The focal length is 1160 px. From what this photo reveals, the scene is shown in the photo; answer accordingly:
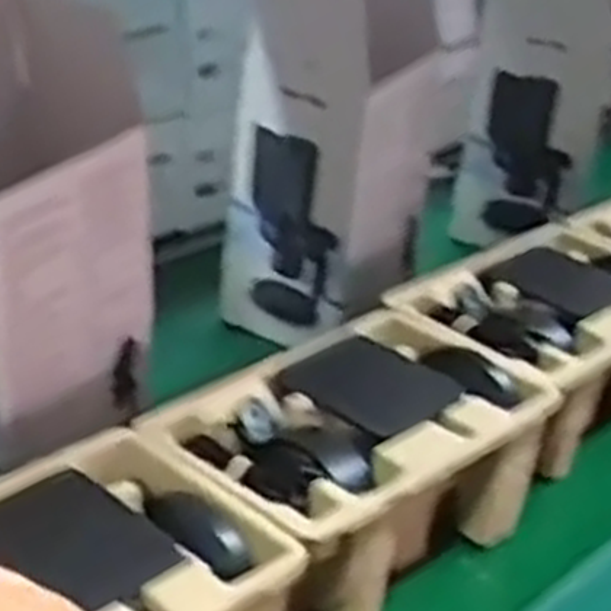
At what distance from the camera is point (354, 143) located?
2.821ft

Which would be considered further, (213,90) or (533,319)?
(213,90)

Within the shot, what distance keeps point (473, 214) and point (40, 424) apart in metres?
0.573

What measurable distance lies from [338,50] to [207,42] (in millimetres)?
274

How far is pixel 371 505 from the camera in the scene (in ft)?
1.987

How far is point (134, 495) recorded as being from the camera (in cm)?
60.0

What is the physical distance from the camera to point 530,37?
109.5cm

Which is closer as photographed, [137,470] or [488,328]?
[137,470]

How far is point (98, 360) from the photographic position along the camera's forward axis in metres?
0.745

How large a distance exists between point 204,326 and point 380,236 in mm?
175

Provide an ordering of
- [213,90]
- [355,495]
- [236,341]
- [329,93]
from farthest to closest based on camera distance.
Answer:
[213,90] → [236,341] → [329,93] → [355,495]

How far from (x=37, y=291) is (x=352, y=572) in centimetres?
24.4

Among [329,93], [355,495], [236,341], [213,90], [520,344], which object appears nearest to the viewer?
[355,495]

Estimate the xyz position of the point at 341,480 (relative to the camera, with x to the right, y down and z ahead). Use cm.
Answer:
(1.9, 9.6, 63.5)

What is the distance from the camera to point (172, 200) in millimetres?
1109

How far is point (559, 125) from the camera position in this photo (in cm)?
109.0

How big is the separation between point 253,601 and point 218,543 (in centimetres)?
4.3

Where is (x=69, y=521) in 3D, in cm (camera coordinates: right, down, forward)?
(-11.7, 10.7, 57.5)

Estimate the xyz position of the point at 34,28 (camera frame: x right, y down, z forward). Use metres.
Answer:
(-0.176, -0.180, 0.758)

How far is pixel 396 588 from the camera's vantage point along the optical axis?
767 mm

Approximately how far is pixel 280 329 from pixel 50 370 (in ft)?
0.909

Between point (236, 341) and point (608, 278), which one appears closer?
point (608, 278)

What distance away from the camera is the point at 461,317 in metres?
0.798
